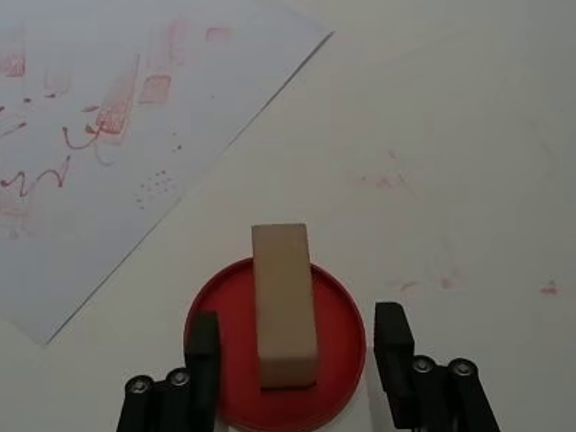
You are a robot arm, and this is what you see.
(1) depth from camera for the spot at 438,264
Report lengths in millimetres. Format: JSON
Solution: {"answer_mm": 248}
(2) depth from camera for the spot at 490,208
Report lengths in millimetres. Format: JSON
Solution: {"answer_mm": 264}
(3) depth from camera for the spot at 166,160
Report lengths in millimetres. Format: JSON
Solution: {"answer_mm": 265}
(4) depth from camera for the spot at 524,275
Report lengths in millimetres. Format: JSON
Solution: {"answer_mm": 248}
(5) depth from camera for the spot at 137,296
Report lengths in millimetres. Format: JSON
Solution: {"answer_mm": 231}
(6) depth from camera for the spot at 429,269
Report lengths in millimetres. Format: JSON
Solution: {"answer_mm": 246}
